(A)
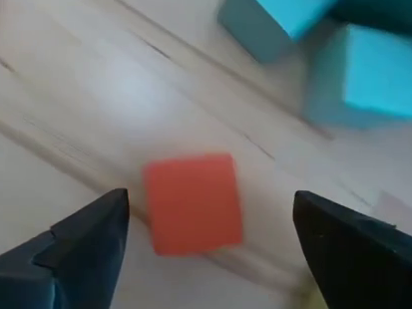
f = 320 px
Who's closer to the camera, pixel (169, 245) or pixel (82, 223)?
pixel (82, 223)
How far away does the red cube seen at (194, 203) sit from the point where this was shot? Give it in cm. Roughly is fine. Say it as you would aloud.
twelve centimetres
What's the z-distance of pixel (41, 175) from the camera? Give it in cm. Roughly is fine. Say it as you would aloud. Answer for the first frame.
thirteen centimetres
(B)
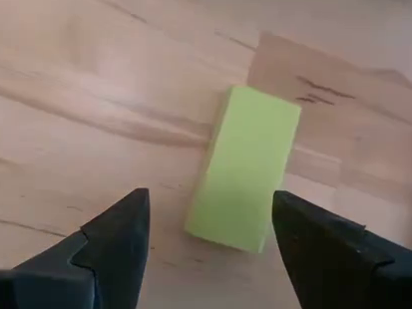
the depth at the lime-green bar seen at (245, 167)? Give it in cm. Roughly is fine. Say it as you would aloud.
twelve centimetres
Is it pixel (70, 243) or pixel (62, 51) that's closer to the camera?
pixel (70, 243)
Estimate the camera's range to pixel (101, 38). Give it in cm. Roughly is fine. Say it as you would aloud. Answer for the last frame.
thirteen centimetres
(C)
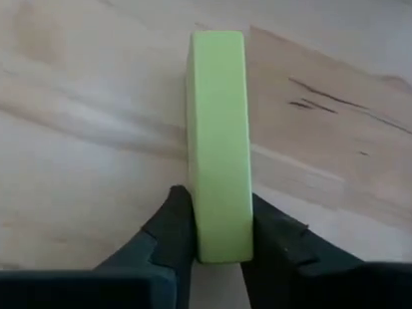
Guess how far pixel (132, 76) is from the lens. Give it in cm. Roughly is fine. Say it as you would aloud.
eleven centimetres
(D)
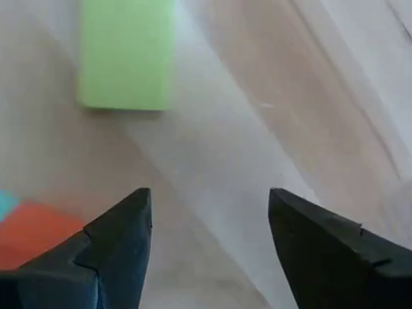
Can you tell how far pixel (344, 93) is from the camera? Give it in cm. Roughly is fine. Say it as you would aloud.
thirteen centimetres
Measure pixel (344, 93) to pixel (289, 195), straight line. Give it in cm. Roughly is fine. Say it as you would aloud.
five centimetres
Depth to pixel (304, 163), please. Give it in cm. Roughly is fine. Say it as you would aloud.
thirteen centimetres
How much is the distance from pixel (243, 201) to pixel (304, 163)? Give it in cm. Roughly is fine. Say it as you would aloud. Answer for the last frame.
three centimetres
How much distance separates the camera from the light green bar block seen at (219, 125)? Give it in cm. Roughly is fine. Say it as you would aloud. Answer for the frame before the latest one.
nine centimetres
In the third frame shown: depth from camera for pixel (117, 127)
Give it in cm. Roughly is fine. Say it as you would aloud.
eleven centimetres
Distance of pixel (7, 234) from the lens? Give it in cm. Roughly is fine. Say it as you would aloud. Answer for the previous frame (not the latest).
ten centimetres
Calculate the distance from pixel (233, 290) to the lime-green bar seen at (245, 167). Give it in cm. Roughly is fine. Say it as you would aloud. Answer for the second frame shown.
five centimetres
